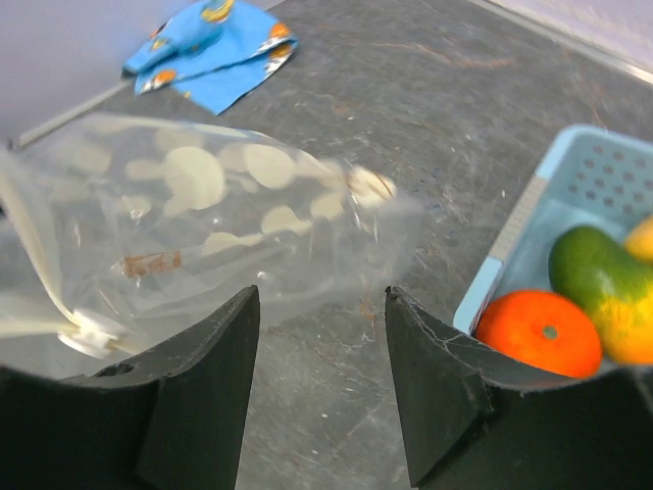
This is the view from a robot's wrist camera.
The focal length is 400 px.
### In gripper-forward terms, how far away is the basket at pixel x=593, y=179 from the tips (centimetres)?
16.8 centimetres.

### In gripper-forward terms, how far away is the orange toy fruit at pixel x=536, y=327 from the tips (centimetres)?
4.0 centimetres.

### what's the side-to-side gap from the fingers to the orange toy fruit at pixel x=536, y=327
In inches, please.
5.5 inches right.

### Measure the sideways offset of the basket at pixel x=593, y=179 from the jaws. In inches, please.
8.9 inches right.

